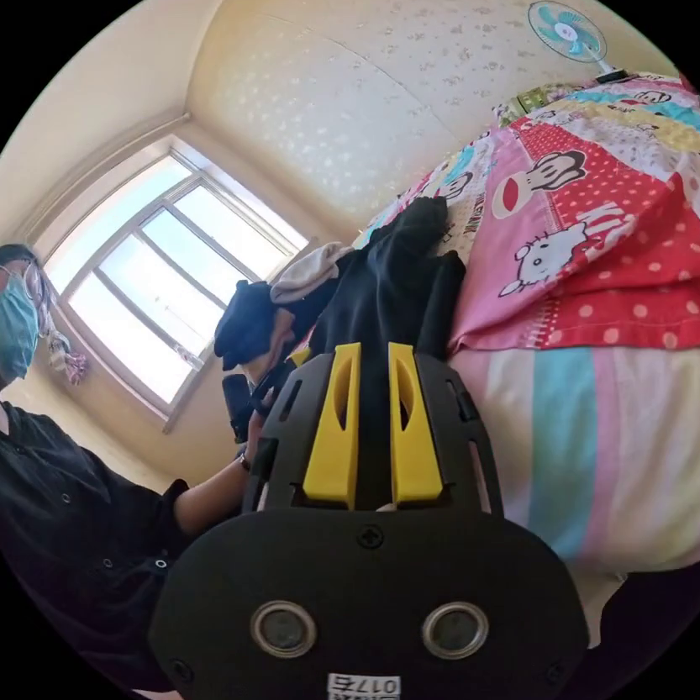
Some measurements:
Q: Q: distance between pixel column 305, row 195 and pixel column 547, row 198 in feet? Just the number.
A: 6.5
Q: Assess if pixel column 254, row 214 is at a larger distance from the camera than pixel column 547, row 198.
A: Yes.
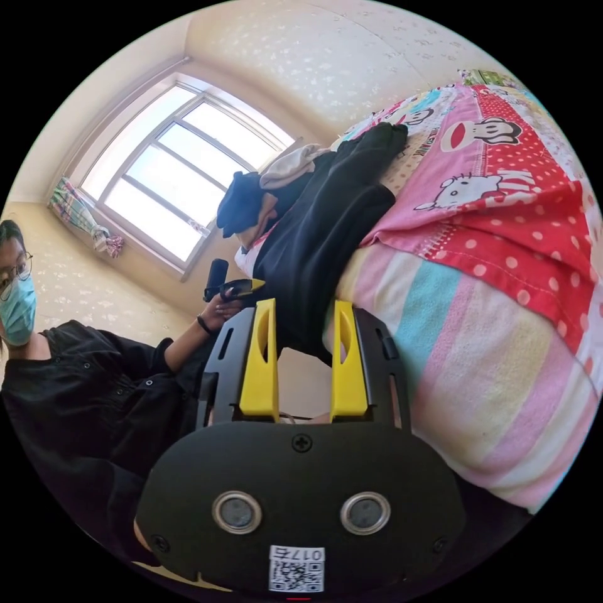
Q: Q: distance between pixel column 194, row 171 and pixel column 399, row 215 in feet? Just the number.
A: 6.0
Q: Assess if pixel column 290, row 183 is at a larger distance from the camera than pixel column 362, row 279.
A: Yes.
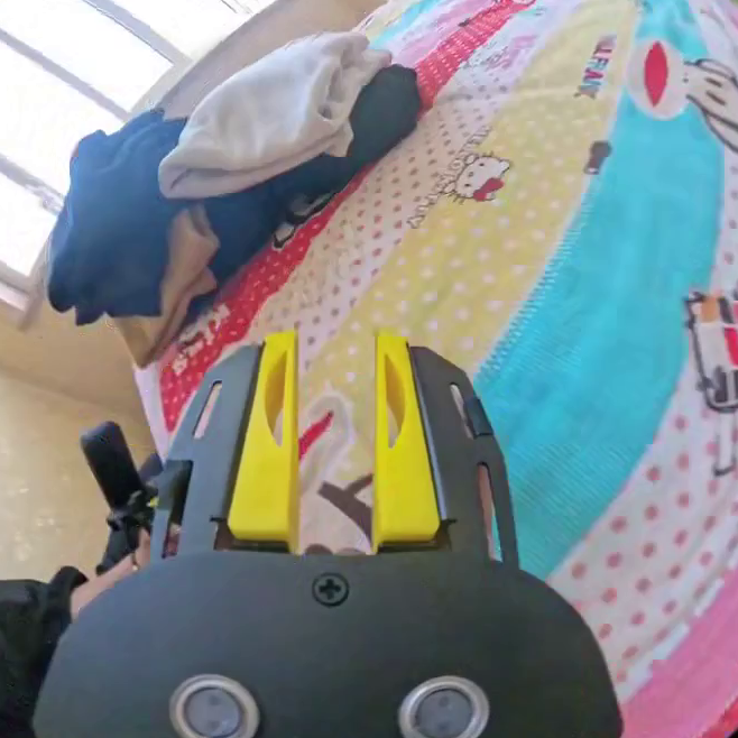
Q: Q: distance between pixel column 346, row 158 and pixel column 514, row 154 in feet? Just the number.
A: 0.5
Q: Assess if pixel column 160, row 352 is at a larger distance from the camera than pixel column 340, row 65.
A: Yes.
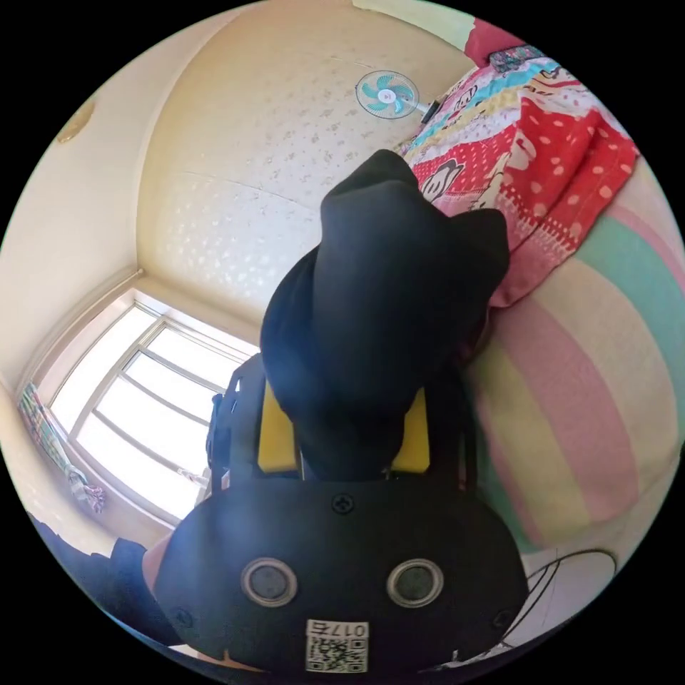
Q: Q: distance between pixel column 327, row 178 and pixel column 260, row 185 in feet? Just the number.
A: 1.7
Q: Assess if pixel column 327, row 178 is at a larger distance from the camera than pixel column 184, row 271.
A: No.
